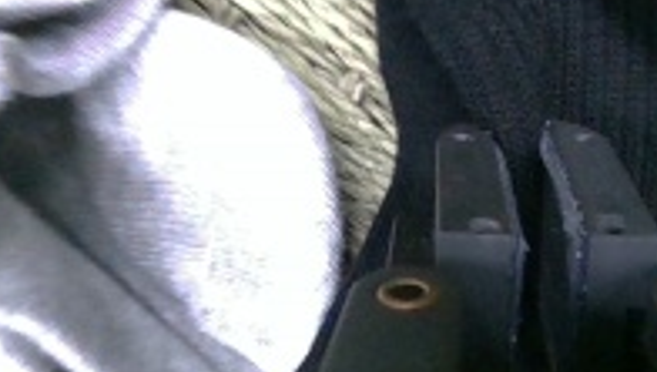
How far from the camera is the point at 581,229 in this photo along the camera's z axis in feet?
0.244

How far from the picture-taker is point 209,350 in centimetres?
12.6

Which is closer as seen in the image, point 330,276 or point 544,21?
point 544,21

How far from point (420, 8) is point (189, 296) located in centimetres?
6.3

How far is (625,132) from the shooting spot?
9.0 cm

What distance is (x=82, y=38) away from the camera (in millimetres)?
115

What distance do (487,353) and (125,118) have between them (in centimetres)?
7.2

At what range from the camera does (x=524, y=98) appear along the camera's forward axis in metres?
0.093

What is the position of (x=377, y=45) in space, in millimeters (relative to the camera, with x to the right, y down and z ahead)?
(8, -23, 119)

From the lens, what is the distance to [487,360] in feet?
0.258

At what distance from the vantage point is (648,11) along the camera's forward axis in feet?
0.284

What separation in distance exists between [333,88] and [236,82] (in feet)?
0.056

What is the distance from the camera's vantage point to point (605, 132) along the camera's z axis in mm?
91

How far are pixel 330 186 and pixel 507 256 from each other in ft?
0.156

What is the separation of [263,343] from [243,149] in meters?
0.033

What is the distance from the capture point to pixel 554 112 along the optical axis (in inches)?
3.64

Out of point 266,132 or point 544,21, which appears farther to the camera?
point 266,132

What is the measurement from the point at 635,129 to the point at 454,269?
1.30 inches

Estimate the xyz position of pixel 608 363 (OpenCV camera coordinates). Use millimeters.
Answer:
(30, 19, 76)

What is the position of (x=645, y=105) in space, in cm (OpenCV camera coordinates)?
(4.1, -1.0, 8.8)
